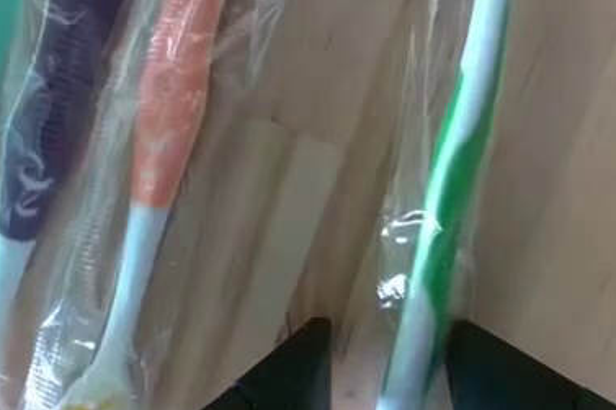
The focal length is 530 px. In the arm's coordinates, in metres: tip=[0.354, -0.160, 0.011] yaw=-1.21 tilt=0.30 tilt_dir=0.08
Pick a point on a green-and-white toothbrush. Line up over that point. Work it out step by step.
Green-and-white toothbrush: pixel (453, 172)
Going straight down, the gripper lands at: (388, 349)
Gap right in the picture ≈ 0.010 m
Gap up in the picture ≈ 0.036 m
Picture right, in the arm's axes = (cos(yaw), sin(yaw)) = (cos(-1.21), sin(-1.21)) = (0.353, -0.936)
Picture up, in the arm's axes = (-sin(yaw), cos(yaw)) = (0.936, 0.353)
Move = gap right × picture right + gap up × picture up = 0.010 × (0.353, -0.936) + 0.036 × (0.936, 0.353) = (0.037, 0.003) m
Goal = tip + move = (0.354, -0.160) + (0.037, 0.003) = (0.391, -0.157) m
Distance to move = √(0.037² + 0.003²) = 0.037 m
Already lined up (within 0.02 m)? 0.037 ≥ 0.02, so no
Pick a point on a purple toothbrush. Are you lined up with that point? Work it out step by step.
Purple toothbrush: pixel (36, 155)
Going straight down, the gripper lands at: (388, 349)
Gap right in the picture ≈ -0.067 m
Gap up in the picture ≈ 0.038 m
Picture right, in the arm's axes = (cos(yaw), sin(yaw)) = (cos(-1.21), sin(-1.21)) = (0.353, -0.936)
Picture up, in the arm's axes = (-sin(yaw), cos(yaw)) = (0.936, 0.353)
Move = gap right × picture right + gap up × picture up = -0.067 × (0.353, -0.936) + 0.038 × (0.936, 0.353) = (0.012, 0.076) m
Goal = tip + move = (0.354, -0.160) + (0.012, 0.076) = (0.366, -0.084) m
Distance to move = √(0.012² + 0.076²) = 0.077 m
Lined up (within 0.02 m)? 0.077 ≥ 0.02, so no
